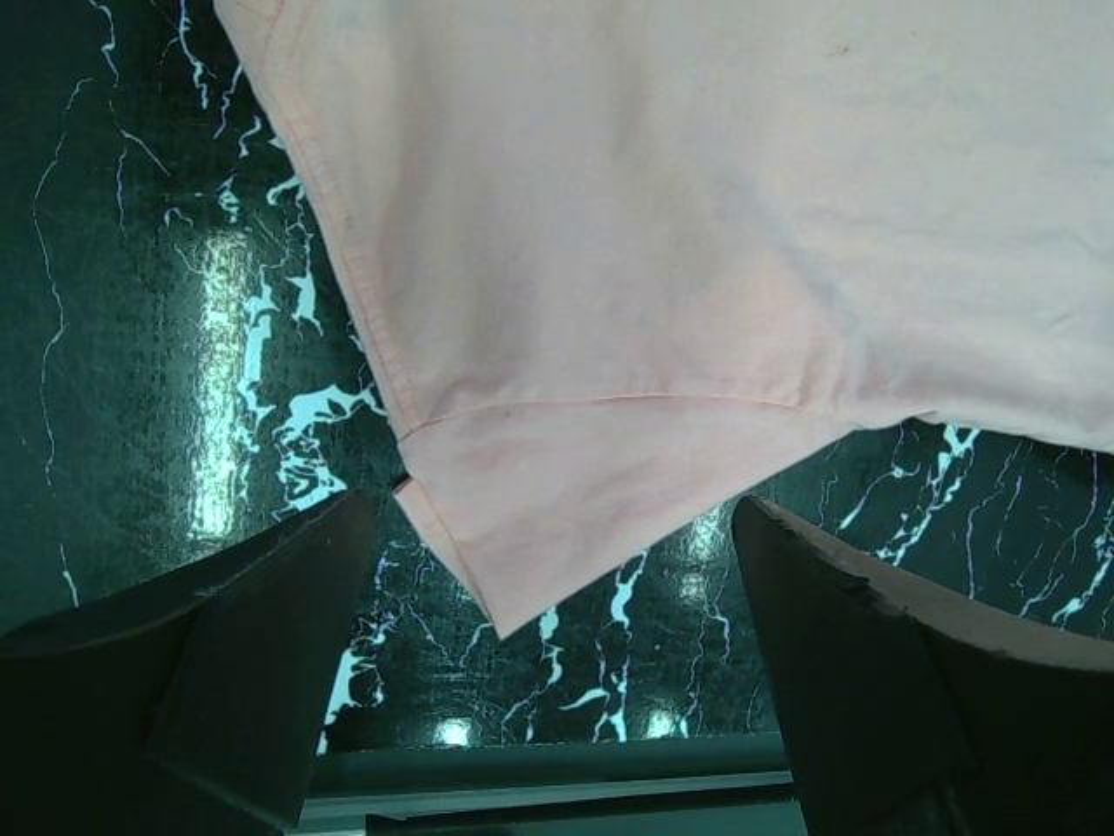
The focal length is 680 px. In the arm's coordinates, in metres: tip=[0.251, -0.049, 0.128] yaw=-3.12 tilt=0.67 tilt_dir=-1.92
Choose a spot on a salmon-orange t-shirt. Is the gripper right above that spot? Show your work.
Salmon-orange t-shirt: pixel (697, 262)
Where the gripper would land: (469, 401)
Gap right in the image ≈ 0.091 m
Gap up in the image ≈ 0.052 m
Image right, in the arm's axes = (cos(yaw), sin(yaw)) = (cos(-3.12), sin(-3.12)) = (-1.000, -0.022)
Image up, in the arm's axes = (-sin(yaw), cos(yaw)) = (0.022, -1.000)
Move = gap right × image right + gap up × image up = 0.091 × (-1.000, -0.022) + 0.052 × (0.022, -1.000) = (-0.090, -0.054) m
Target = tip + move = (0.251, -0.049) + (-0.090, -0.054) = (0.161, -0.103) m
Distance to move = √((-0.090)² + (-0.054)²) = 0.105 m
Lined up (within 0.02 m)? 0.105 ≥ 0.02, so no
